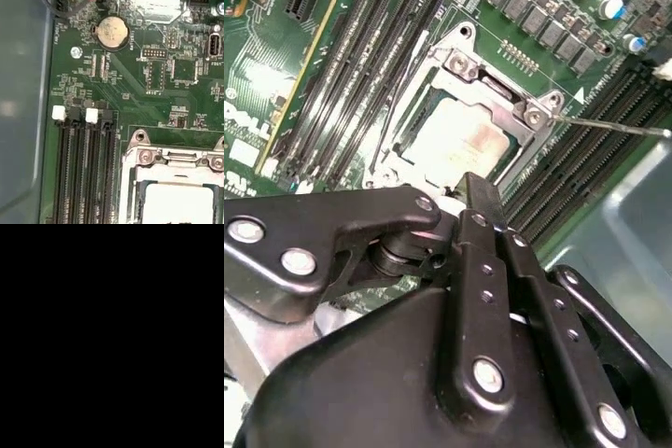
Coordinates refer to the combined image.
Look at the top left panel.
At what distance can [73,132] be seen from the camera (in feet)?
0.714

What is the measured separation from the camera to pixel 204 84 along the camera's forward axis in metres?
0.206

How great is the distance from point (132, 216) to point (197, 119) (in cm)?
7.4

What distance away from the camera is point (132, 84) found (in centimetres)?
21.3

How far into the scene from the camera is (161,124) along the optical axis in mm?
211

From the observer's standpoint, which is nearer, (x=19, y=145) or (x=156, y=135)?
(x=19, y=145)

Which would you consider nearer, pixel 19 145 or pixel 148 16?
pixel 19 145

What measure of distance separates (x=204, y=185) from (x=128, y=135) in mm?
58

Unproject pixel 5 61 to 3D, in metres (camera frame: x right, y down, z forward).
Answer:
(-0.052, -0.025, 0.168)

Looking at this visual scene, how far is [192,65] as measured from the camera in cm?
20.7

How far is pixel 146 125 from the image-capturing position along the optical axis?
212 mm

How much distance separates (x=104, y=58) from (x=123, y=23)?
0.026 metres

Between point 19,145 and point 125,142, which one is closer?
point 19,145

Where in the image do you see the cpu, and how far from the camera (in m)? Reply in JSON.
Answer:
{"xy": [173, 202], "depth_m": 0.202}

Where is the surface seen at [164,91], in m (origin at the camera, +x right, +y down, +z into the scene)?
(0.035, -0.014, 0.210)

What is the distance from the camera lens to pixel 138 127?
21.3 cm

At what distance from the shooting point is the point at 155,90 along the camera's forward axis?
21.1 cm

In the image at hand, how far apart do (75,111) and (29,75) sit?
3.4 cm
